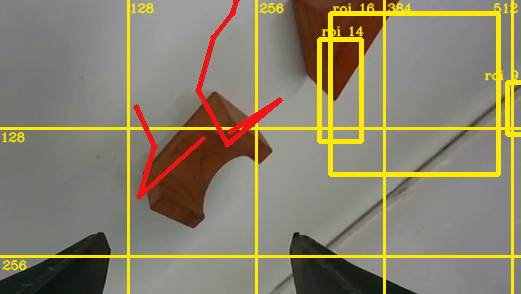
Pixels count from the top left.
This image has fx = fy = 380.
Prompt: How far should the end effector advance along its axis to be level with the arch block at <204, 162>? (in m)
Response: 0.05

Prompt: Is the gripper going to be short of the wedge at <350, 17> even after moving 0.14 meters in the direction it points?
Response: No

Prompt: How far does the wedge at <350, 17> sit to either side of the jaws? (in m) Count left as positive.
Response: -0.06

